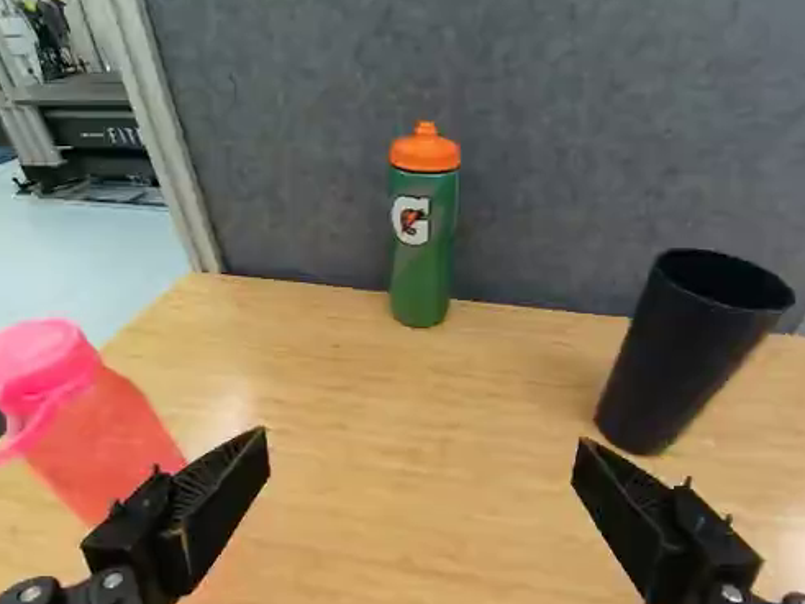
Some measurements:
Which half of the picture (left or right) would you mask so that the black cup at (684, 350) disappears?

right

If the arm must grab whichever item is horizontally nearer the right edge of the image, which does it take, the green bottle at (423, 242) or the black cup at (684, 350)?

the black cup

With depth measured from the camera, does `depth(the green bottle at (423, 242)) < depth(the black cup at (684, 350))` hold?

no

